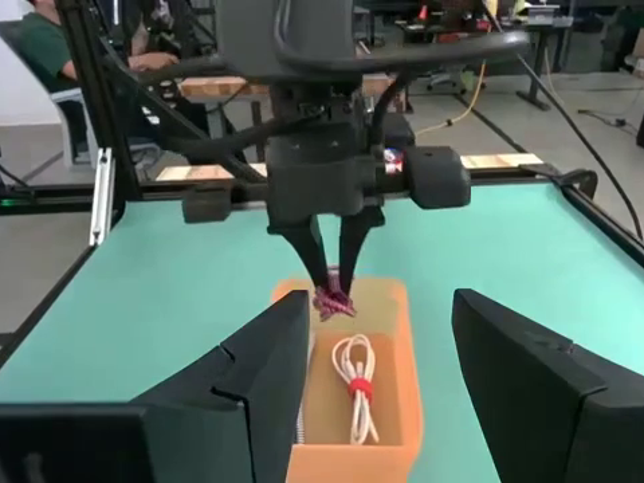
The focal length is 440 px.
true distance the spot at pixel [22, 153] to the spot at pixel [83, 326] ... 351.5 cm.
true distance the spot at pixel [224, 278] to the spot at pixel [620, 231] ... 51.8 cm.
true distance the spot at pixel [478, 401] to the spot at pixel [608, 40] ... 554.9 cm.
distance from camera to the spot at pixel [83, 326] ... 47.9 cm.
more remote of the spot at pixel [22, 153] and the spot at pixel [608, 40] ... The spot at pixel [608, 40].
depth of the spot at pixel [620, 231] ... 54.9 cm.
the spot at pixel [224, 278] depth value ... 53.7 cm.
